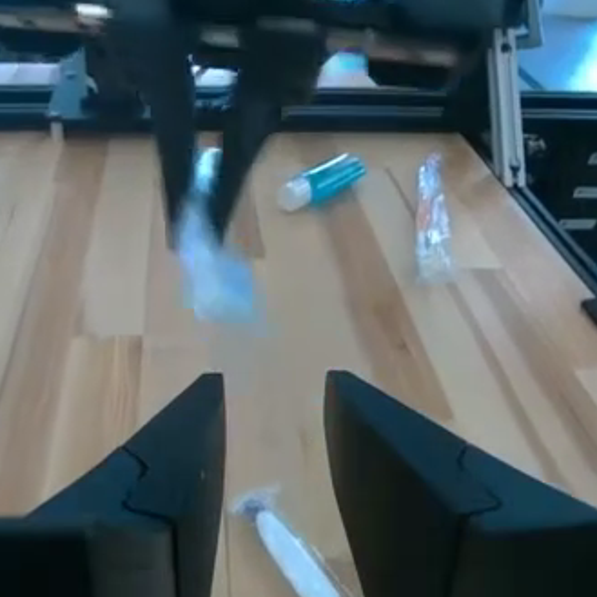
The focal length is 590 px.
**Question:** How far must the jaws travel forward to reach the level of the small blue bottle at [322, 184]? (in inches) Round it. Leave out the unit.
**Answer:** 16

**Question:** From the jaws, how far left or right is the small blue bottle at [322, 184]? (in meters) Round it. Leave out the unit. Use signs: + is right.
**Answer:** 0.07

